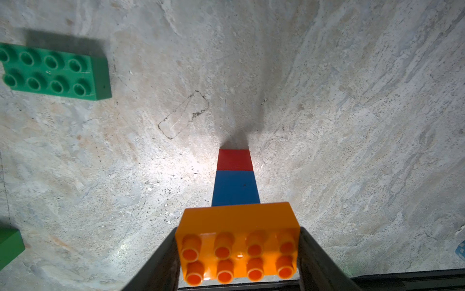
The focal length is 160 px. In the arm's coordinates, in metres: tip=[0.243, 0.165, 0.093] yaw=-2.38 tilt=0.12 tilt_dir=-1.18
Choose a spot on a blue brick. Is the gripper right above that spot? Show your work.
Blue brick: at (236, 187)
Going straight down, the gripper lands at: (237, 237)
Offset right in the picture ≈ 0.001 m
Offset up in the picture ≈ 0.008 m
Picture right, in the arm's axes = (cos(yaw), sin(yaw)) = (cos(-2.38), sin(-2.38)) = (-0.724, -0.690)
Picture up, in the arm's axes = (-sin(yaw), cos(yaw)) = (0.690, -0.724)
Move = offset right * picture right + offset up * picture up = 0.001 * (-0.724, -0.690) + 0.008 * (0.690, -0.724) = (0.005, -0.006) m
Target = tip + move = (0.243, 0.165) + (0.005, -0.006) = (0.248, 0.159) m
Length of the move = sqrt(0.005^2 + (-0.006)^2) = 0.008 m
Lined up (within 0.02 m)? 0.008 < 0.02, so yes
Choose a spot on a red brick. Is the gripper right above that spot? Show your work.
Red brick: at (235, 160)
Going straight down, the gripper lands at: (237, 237)
Offset right in the picture ≈ 0.000 m
Offset up in the picture ≈ 0.012 m
Picture right, in the arm's axes = (cos(yaw), sin(yaw)) = (cos(-2.38), sin(-2.38)) = (-0.724, -0.690)
Picture up, in the arm's axes = (-sin(yaw), cos(yaw)) = (0.690, -0.724)
Move = offset right * picture right + offset up * picture up = 0.000 * (-0.724, -0.690) + 0.012 * (0.690, -0.724) = (0.008, -0.009) m
Target = tip + move = (0.243, 0.165) + (0.008, -0.009) = (0.251, 0.156) m
Length of the move = sqrt(0.008^2 + (-0.009)^2) = 0.012 m
Lined up (within 0.02 m)? 0.012 < 0.02, so yes
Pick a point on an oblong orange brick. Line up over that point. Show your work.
Oblong orange brick: at (237, 248)
Going straight down, the gripper lands at: (237, 237)
Offset right in the picture ≈ -0.001 m
Offset up in the picture ≈ 0.005 m, ignoring height (the point only appears below the landing spot because of the viewpoint)
Picture right, in the arm's axes = (cos(yaw), sin(yaw)) = (cos(-2.38), sin(-2.38)) = (-0.724, -0.690)
Picture up, in the arm's axes = (-sin(yaw), cos(yaw)) = (0.690, -0.724)
Move = offset right * picture right + offset up * picture up = -0.001 * (-0.724, -0.690) + 0.005 * (0.690, -0.724) = (0.004, -0.003) m
Target = tip + move = (0.243, 0.165) + (0.004, -0.003) = (0.247, 0.162) m
Length of the move = sqrt(0.004^2 + (-0.003)^2) = 0.005 m
Lined up before the move (within 0.02 m)? 0.005 < 0.02, so yes
